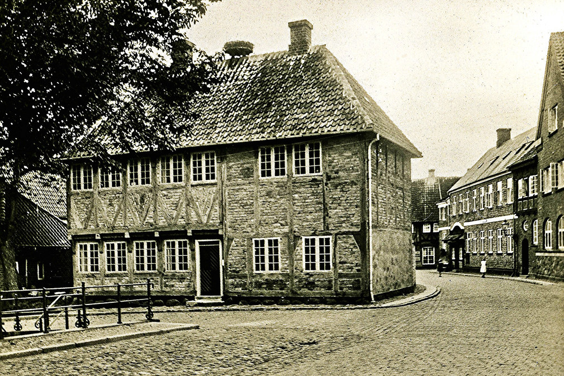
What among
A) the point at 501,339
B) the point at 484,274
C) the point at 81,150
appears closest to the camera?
the point at 501,339

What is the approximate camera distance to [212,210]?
77.0 ft

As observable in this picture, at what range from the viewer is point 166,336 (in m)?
13.9

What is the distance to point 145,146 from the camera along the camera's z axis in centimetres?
1754

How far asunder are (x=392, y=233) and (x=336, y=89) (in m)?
6.40

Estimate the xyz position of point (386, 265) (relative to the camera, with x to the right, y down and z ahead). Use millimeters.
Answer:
(4091, 3041, 23237)

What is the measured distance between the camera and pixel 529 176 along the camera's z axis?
28111 millimetres

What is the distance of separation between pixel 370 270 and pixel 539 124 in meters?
13.0

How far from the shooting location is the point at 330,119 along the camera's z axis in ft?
71.0

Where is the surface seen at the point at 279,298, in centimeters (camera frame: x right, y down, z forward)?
(-8, 413, 2225)

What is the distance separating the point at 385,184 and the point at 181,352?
45.9 feet

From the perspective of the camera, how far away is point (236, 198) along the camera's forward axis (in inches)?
910

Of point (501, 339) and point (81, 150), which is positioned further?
point (81, 150)

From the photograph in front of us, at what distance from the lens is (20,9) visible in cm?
1112

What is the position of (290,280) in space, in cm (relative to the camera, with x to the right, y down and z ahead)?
(33, 343, 2206)

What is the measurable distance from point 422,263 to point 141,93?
49715mm

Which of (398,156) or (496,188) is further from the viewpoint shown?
(496,188)

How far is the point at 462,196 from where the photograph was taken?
1990 inches

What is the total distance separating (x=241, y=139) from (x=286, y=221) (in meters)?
3.55

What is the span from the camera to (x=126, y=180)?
82.7ft

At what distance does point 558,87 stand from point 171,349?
8.51 metres

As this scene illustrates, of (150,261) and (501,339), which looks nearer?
(501,339)

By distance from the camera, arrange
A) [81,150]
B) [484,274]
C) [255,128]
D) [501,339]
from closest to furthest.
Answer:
[501,339]
[81,150]
[255,128]
[484,274]
